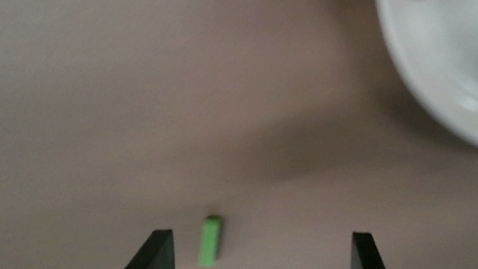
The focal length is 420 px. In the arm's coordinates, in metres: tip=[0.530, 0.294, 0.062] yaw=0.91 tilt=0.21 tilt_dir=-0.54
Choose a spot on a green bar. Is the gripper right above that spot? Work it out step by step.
Green bar: pixel (211, 230)
Spot straight below the gripper: (267, 168)
Gap right in the picture ≈ -0.033 m
Gap up in the picture ≈ -0.037 m
Picture right, in the arm's axes = (cos(yaw), sin(yaw)) = (cos(0.91), sin(0.91)) = (0.614, 0.790)
Picture up, in the arm's axes = (-sin(yaw), cos(yaw)) = (-0.790, 0.614)
Move = gap right · picture right + gap up · picture up = -0.033 · (0.614, 0.790) + (-0.037) · (-0.790, 0.614) = (0.009, -0.049) m
Target = tip + move = (0.530, 0.294) + (0.009, -0.049) = (0.539, 0.245) m
Distance to move = √(0.009² + (-0.049)²) = 0.050 m
Lined up (within 0.02 m)? 0.050 ≥ 0.02, so no
